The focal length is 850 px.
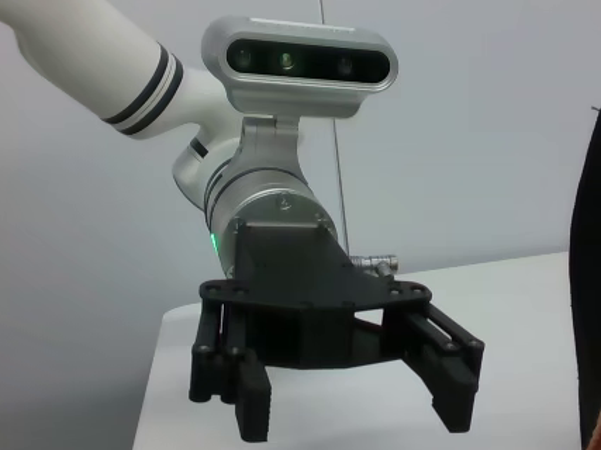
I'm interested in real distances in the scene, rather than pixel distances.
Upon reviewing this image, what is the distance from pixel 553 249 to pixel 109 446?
1.661 feet

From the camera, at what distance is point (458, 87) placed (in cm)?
85.9

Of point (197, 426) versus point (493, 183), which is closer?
point (197, 426)

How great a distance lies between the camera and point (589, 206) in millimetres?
327

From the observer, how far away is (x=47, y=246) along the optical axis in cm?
85.1

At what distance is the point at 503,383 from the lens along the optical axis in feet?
1.907

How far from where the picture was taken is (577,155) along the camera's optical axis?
0.884 metres

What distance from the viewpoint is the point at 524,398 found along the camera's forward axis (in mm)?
553

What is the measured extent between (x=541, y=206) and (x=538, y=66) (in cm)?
14.6

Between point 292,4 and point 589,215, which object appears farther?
point 292,4

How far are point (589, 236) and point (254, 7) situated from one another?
564 mm

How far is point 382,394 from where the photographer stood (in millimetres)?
585

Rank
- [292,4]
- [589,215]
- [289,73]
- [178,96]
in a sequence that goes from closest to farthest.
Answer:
1. [589,215]
2. [289,73]
3. [178,96]
4. [292,4]

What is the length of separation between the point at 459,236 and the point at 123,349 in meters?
0.363

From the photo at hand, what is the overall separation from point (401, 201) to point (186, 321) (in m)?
0.252

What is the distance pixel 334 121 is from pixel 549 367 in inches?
14.15

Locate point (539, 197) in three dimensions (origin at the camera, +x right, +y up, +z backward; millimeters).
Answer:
(252, 29, -889)

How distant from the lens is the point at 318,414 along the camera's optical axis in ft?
1.855

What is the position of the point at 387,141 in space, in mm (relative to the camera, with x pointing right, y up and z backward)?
(89, 86, -863)

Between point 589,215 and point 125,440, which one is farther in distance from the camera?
point 125,440

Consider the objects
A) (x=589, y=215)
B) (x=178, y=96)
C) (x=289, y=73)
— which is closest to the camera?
(x=589, y=215)

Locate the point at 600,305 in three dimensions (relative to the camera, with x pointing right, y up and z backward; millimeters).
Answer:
(113, -31, -318)

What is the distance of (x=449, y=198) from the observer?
88.0 cm
